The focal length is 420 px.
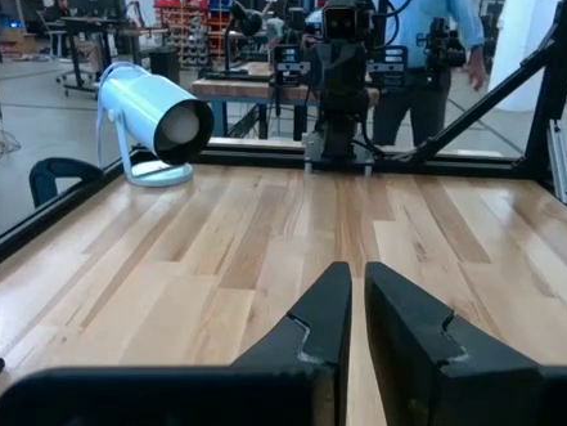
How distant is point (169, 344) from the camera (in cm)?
35.7

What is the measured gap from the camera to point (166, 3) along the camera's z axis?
5.345m

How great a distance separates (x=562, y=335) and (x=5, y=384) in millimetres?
453

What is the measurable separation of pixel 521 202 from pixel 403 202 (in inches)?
7.70

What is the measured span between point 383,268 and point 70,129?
4.777 metres

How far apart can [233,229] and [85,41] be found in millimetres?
6033

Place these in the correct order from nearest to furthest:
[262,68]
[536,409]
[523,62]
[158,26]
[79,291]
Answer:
[536,409]
[79,291]
[523,62]
[262,68]
[158,26]

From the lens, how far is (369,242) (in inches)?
20.13

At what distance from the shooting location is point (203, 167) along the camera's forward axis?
0.765 meters

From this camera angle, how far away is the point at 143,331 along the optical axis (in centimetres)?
37.1

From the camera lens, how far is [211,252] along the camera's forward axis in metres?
0.491

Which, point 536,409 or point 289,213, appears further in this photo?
point 289,213

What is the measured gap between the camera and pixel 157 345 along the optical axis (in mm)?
356

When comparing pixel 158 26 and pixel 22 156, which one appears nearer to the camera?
pixel 22 156

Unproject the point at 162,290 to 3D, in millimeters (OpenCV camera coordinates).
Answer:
(-118, 76, 426)

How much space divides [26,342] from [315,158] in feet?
1.670

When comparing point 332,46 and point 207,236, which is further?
point 332,46

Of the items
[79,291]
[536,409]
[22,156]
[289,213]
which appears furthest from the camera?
[22,156]

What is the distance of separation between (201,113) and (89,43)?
5.813 m

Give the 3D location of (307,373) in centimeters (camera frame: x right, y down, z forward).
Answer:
(0.2, 1.4, 3.5)

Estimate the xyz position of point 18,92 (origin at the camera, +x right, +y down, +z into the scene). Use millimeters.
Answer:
(-3330, -1532, 5587)

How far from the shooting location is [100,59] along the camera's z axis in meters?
5.582

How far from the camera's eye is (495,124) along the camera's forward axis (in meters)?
4.417
